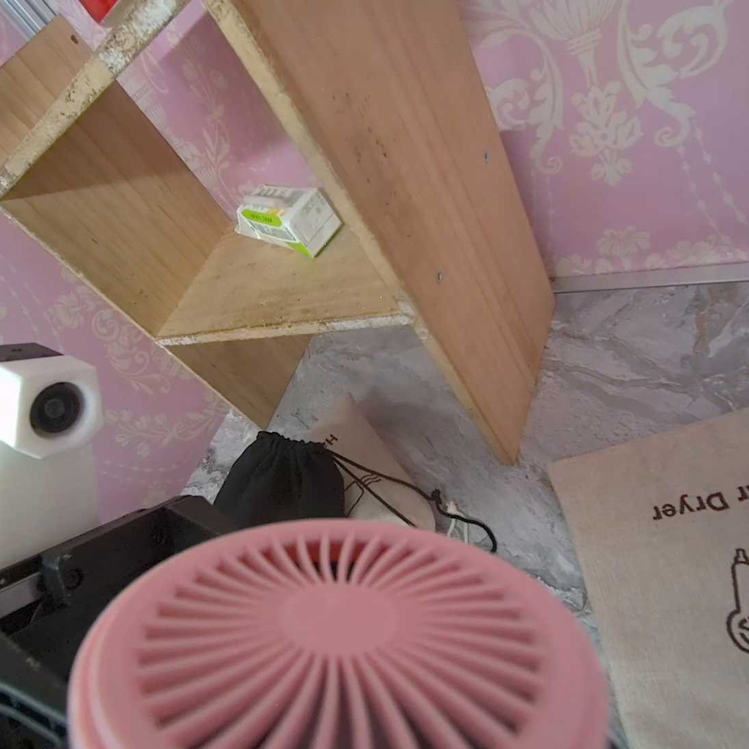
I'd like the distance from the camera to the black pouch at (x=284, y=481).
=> 434 millimetres
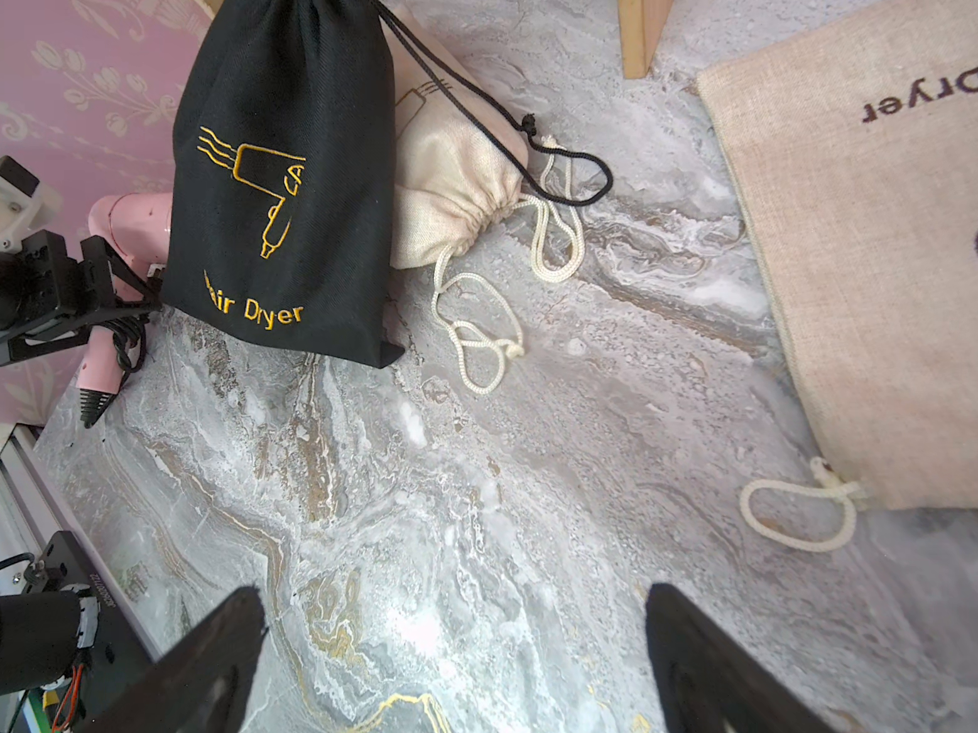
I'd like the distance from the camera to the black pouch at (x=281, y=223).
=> 268 millimetres
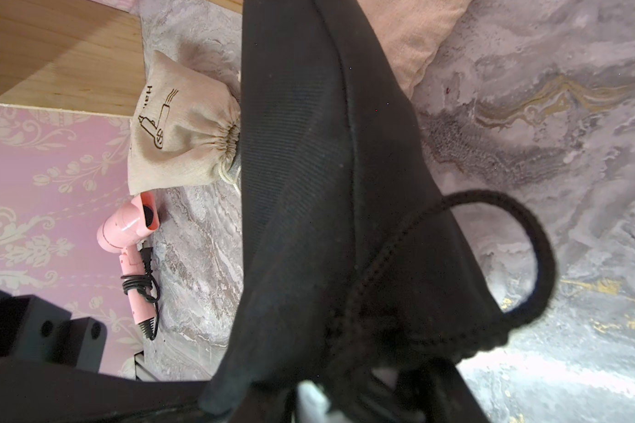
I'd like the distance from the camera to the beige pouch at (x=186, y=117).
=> 352 millimetres
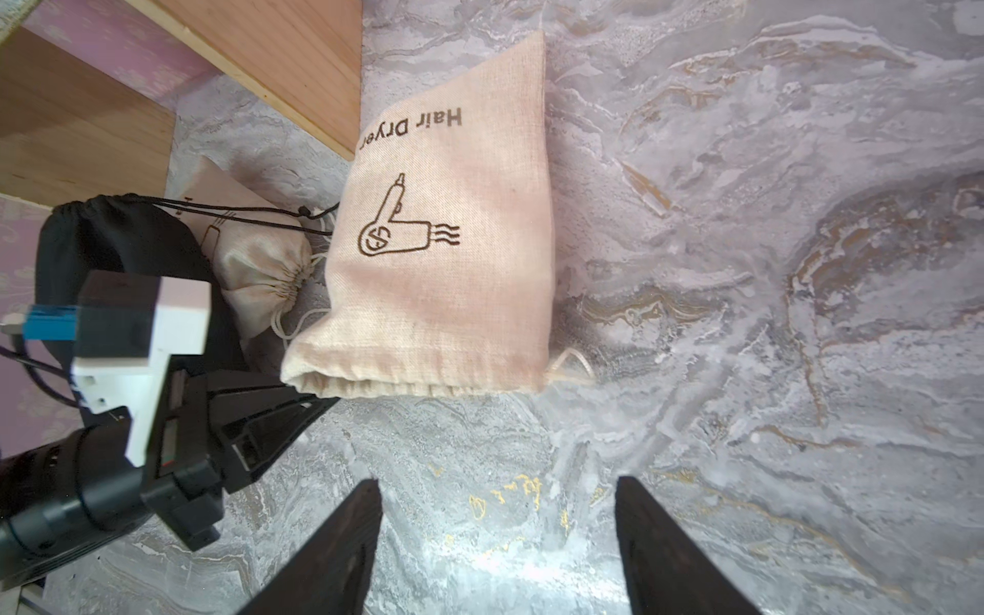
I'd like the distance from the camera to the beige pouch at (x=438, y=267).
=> 219 millimetres
